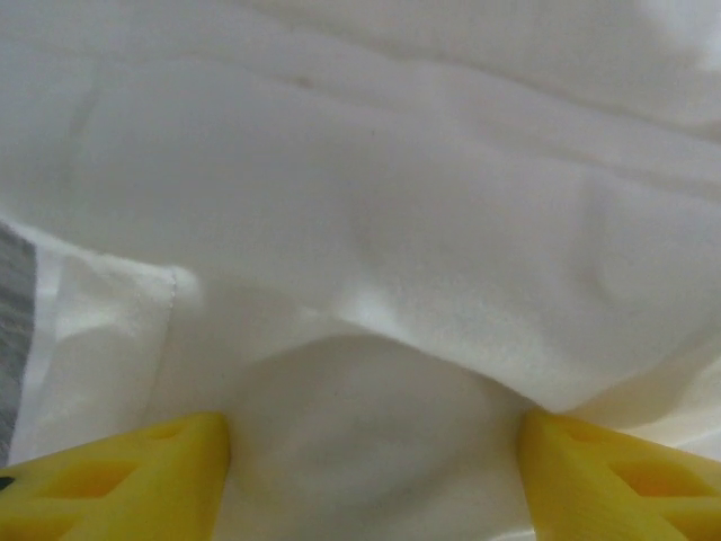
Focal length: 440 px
* **the white cloth seen at (356, 169) from fingertips, gripper axes:** left 3mm, up 52mm, forward 19mm
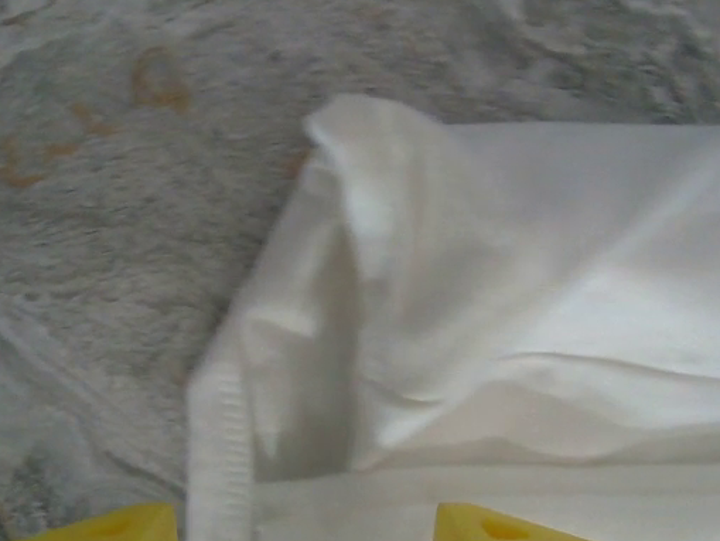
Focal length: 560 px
* **the white cloth seen at (490, 316) from fingertips, gripper axes:** right 34mm, up 29mm, forward 25mm
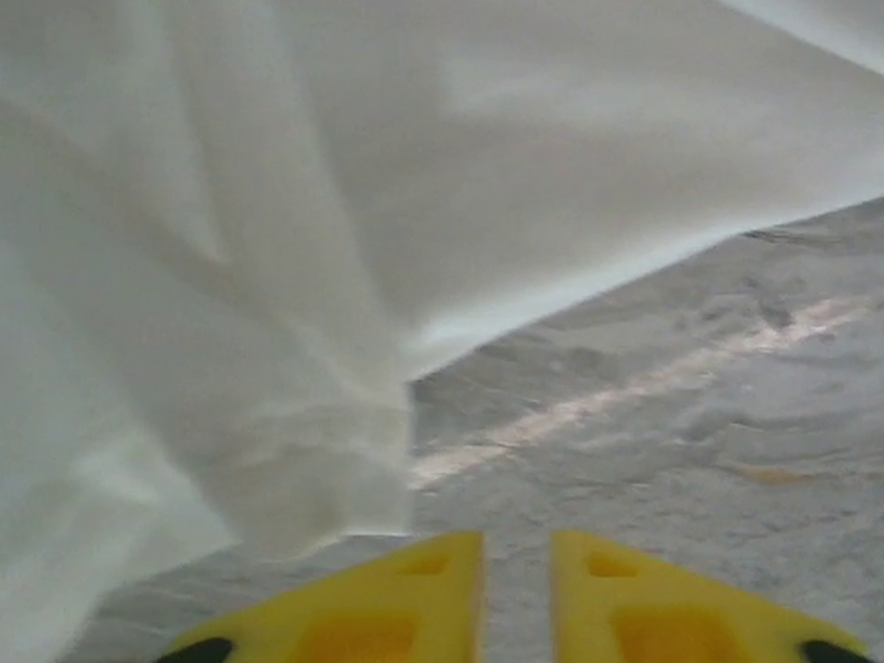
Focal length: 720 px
* **the white cloth seen at (274, 134) from fingertips, gripper axes:** left 43mm, up 44mm, forward 57mm
